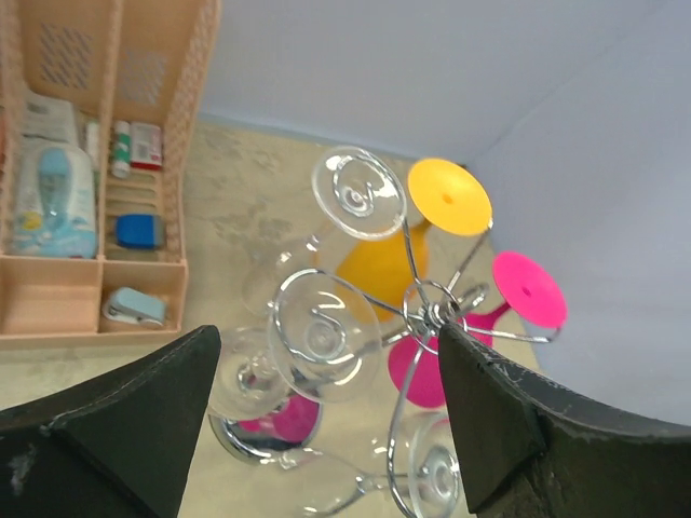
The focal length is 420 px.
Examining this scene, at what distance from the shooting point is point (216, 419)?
0.480 metres

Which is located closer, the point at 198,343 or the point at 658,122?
the point at 198,343

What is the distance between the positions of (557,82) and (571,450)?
989 millimetres

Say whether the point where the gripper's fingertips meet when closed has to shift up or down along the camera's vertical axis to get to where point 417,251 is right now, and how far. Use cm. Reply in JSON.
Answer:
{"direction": "up", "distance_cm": 3.5}

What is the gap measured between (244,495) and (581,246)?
0.759m

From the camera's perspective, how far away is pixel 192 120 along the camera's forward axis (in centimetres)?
46.6

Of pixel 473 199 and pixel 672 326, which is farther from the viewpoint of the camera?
pixel 672 326

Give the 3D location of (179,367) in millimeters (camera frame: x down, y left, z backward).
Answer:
(28, 46, -112)

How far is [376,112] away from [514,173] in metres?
0.375

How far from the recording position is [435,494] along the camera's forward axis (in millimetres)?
224

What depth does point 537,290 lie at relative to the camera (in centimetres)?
35.3

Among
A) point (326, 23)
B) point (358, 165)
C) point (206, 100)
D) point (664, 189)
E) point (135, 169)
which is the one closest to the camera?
point (358, 165)

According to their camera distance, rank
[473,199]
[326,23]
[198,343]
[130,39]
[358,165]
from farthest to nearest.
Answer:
1. [326,23]
2. [130,39]
3. [473,199]
4. [358,165]
5. [198,343]

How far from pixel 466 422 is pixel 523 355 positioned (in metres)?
0.829

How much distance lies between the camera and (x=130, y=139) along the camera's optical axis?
568 mm

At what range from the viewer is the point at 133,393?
0.087 metres

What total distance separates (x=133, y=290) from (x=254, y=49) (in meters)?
0.396

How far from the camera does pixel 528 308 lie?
332 mm

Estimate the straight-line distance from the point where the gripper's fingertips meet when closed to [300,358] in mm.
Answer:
74

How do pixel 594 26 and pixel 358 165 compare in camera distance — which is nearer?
pixel 358 165

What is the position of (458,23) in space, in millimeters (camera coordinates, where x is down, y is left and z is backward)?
(-386, -173, -671)

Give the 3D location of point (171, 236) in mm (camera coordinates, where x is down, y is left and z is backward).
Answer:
(-32, 221, -514)

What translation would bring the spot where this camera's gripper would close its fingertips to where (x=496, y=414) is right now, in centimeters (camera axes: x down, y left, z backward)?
(0.8, -4.0, 5.8)

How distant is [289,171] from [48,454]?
0.696 metres

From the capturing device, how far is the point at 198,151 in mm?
645

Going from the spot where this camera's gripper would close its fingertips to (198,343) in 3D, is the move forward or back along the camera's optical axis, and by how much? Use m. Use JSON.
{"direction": "back", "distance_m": 0.023}

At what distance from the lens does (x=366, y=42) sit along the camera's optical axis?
0.660m
